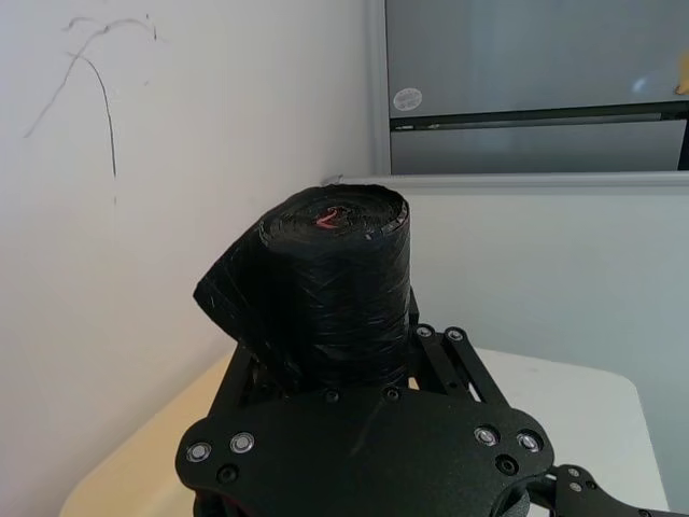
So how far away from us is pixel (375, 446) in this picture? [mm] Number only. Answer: 104
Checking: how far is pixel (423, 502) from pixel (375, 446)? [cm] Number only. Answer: 1.7
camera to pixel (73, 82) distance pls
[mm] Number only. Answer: 357
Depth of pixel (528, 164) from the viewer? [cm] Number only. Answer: 107.8
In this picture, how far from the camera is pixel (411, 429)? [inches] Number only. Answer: 4.3
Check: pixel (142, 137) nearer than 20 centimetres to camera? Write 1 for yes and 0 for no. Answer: 0
